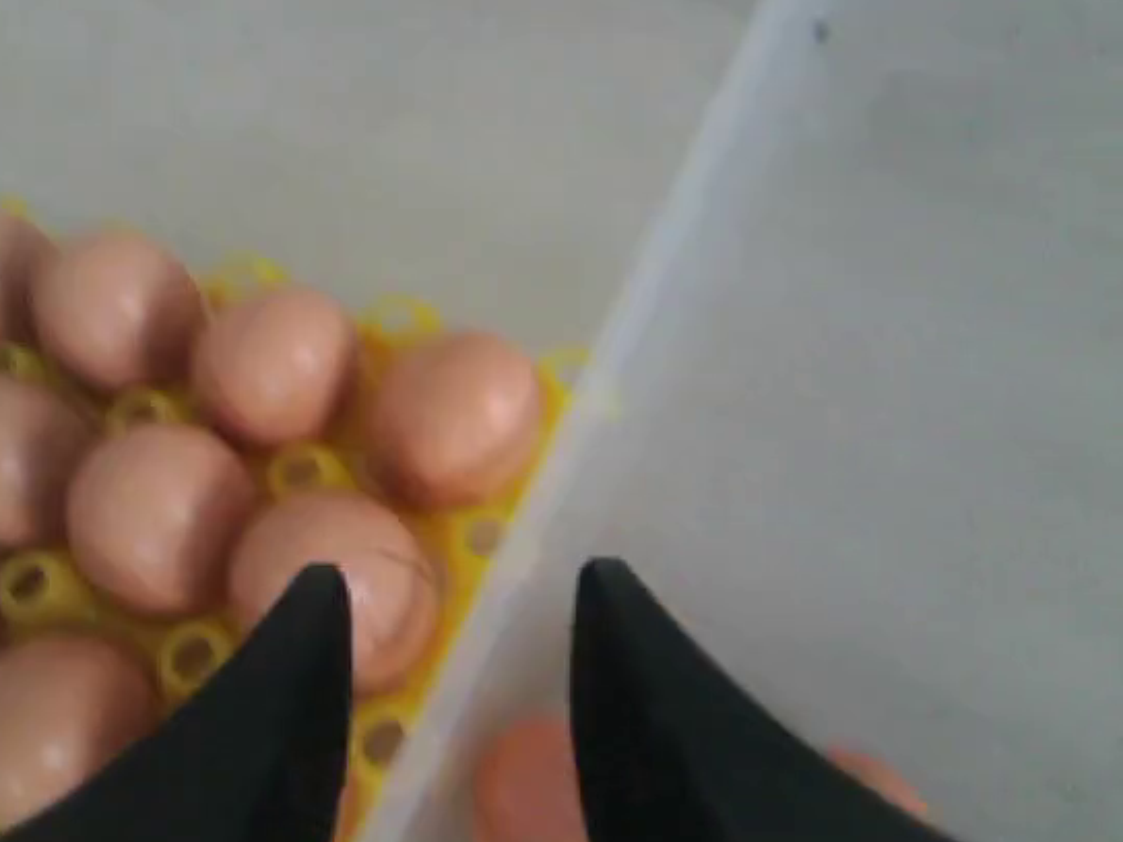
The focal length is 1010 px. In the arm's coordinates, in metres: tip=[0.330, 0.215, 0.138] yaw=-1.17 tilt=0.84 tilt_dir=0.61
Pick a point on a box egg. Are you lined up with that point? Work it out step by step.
Box egg: pixel (527, 820)
Where the gripper would land, going straight down: (559, 736)
Error right in the image ≈ -0.006 m
Error up in the image ≈ -0.016 m
Image right, in the arm's axes = (cos(yaw), sin(yaw)) = (cos(-1.17), sin(-1.17)) = (0.390, -0.921)
Image up, in the arm's axes = (-sin(yaw), cos(yaw)) = (0.921, 0.390)
Move = error right × image right + error up × image up = -0.006 × (0.390, -0.921) + (-0.016) × (0.921, 0.390) = (-0.017, -0.001) m
Target = tip + move = (0.330, 0.215) + (-0.017, -0.001) = (0.313, 0.214) m
Length of the move = √((-0.017)² + (-0.001)²) = 0.017 m
Lined up (within 0.02 m)? 0.017 < 0.02, so yes
